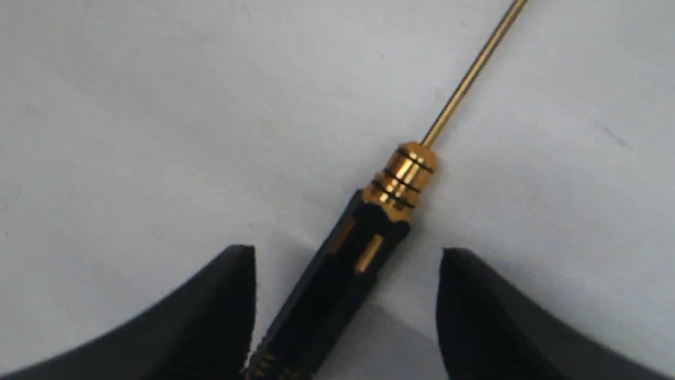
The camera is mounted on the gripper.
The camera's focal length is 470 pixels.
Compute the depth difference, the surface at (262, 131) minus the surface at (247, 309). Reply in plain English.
Along the optical axis, the surface at (262, 131) is offset behind the surface at (247, 309) by 3.7 cm.
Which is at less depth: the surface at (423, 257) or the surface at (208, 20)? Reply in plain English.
In this photo, of the surface at (423, 257) and the surface at (208, 20), the one closer to the camera is the surface at (423, 257).
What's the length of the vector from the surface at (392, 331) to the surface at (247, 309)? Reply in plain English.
The actual distance between the surface at (392, 331) and the surface at (247, 309) is close to 4.6 cm.
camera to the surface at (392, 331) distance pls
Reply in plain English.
From where the picture was taken, the surface at (392, 331) is about 13.7 cm away.
